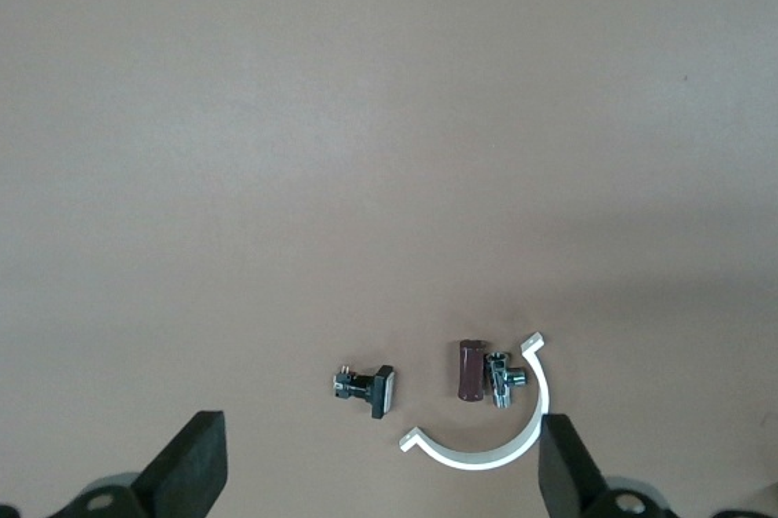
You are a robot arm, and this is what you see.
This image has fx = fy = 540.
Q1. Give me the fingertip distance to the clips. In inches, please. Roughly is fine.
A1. ~17 inches

